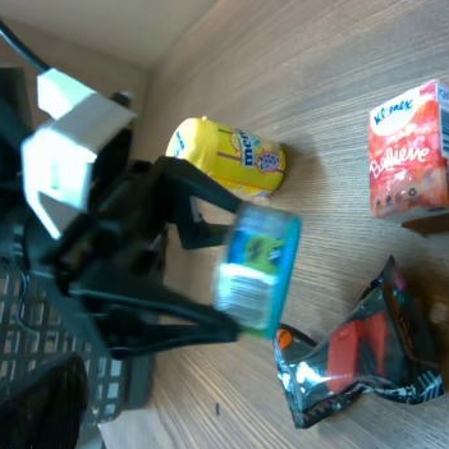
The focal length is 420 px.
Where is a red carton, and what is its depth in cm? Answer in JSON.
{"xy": [415, 145], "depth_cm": 22.8}
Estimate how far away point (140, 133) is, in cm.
95.5
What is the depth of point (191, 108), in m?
0.667
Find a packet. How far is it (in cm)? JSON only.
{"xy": [375, 357], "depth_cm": 24.6}
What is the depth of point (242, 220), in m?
0.211
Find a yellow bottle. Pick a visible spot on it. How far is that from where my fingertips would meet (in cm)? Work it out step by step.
Where the fingertips would meet: pixel (286, 373), depth ≈ 9.5 cm
Yellow bottle: pixel (242, 160), depth ≈ 36.4 cm
Ahead = object depth − fingertip depth = 36.4 − 9.5 = 26.9 cm
Right of the fingertips ≈ -3.9 cm
Down from the fingertips ≈ -8.8 cm
Distance = √(ahead² + right² + down²) = √(26.9² + (-3.9)² + (-8.8)²) = 28.6 cm
